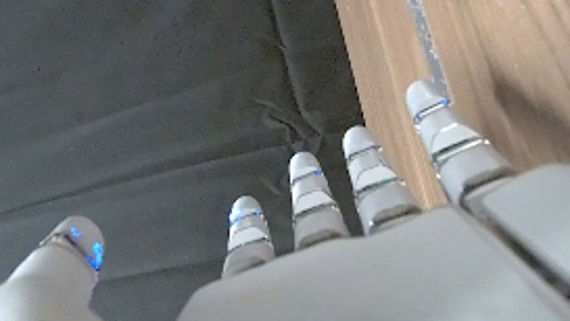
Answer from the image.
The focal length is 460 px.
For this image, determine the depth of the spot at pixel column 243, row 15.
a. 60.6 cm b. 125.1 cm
a
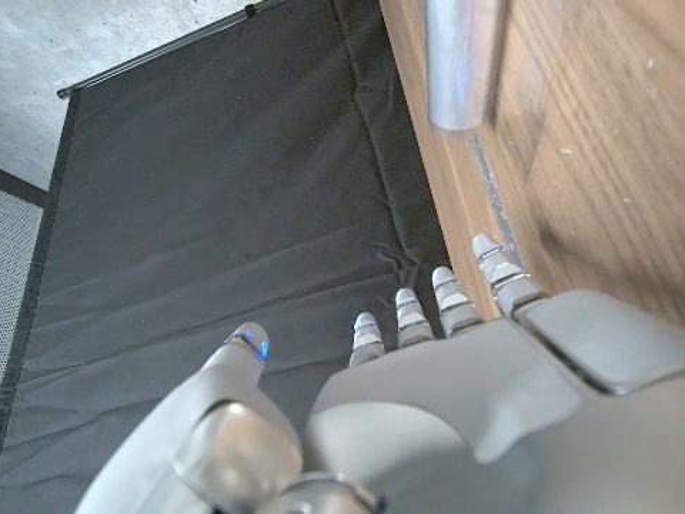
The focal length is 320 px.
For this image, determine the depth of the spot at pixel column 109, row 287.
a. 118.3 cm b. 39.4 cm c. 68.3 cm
c
